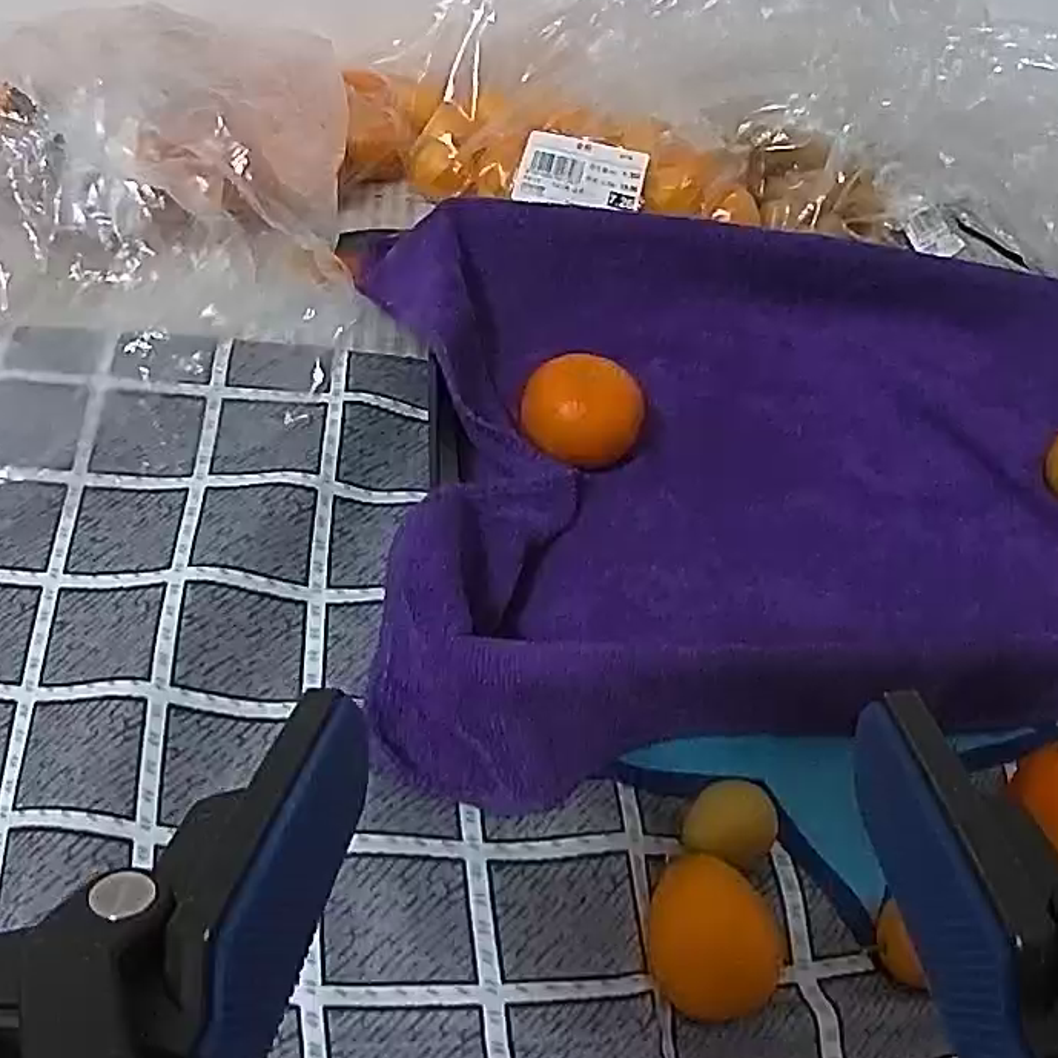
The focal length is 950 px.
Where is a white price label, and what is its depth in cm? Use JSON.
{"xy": [562, 165], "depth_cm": 41.7}
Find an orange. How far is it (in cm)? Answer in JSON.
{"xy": [579, 407], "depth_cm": 30.3}
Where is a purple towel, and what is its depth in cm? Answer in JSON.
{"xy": [826, 525], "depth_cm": 32.4}
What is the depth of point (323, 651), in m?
0.254
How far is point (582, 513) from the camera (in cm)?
30.4
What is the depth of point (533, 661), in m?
0.226
